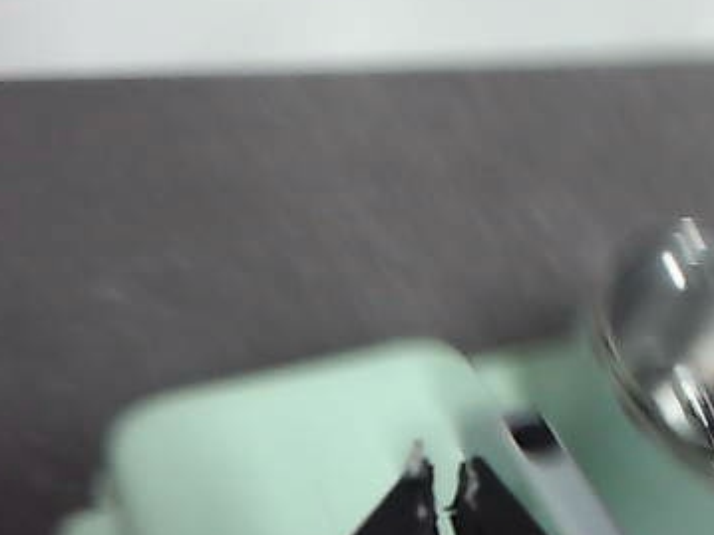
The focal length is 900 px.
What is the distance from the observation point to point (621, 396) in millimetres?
351

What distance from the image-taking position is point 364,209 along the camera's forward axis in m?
0.629

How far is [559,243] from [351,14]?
25.9 cm

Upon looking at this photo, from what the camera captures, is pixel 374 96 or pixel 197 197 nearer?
pixel 197 197

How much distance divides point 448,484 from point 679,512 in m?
0.092

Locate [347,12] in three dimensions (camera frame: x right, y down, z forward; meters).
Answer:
(-0.007, -0.205, 0.734)

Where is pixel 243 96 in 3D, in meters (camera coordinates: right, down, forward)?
(-0.086, -0.131, 0.706)

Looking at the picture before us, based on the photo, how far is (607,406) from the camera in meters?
0.360

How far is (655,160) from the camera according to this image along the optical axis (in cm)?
74.8

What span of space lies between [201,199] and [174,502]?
0.970 feet

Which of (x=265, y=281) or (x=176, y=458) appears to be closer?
(x=176, y=458)

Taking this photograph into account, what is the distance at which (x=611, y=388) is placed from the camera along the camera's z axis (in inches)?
14.04

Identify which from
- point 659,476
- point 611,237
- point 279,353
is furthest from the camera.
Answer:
point 611,237

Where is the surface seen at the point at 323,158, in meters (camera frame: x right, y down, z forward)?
(-0.024, -0.080, 0.664)

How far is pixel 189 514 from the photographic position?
34.1cm

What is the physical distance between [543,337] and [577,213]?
0.467 feet

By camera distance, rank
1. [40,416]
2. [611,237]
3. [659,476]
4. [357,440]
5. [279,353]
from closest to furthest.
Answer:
1. [659,476]
2. [357,440]
3. [40,416]
4. [279,353]
5. [611,237]

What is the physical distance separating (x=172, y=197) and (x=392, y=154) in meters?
0.172

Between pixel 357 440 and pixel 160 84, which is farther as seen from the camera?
pixel 160 84

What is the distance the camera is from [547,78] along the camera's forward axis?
819 mm

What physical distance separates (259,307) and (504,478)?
0.767 ft

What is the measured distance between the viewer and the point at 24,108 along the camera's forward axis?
642mm

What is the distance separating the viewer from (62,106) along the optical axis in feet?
2.140
